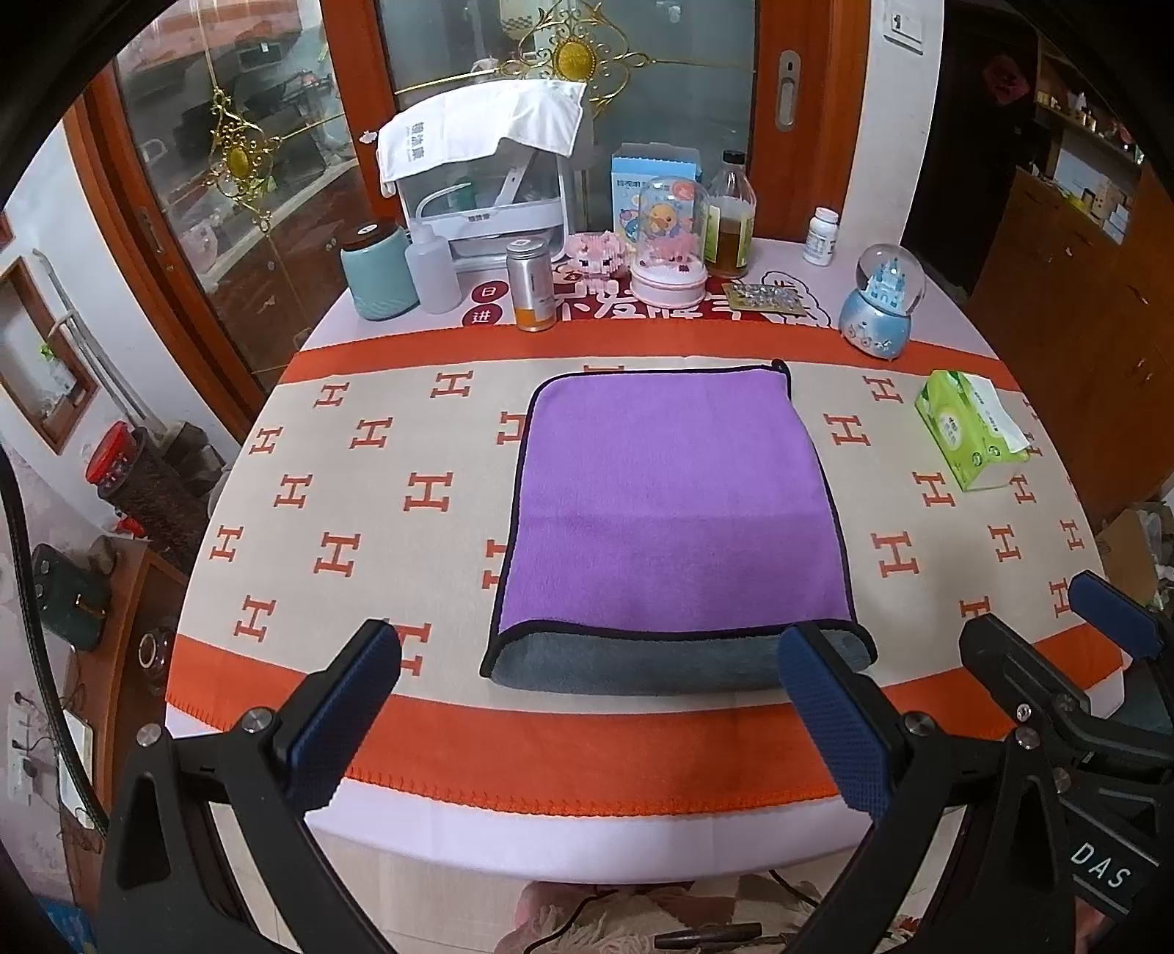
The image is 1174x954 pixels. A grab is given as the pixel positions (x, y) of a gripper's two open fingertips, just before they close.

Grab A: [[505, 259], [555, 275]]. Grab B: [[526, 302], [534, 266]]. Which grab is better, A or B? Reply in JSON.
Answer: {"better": "A", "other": "finger_hits_object"}

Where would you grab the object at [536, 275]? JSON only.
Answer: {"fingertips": [[500, 272], [560, 263]]}

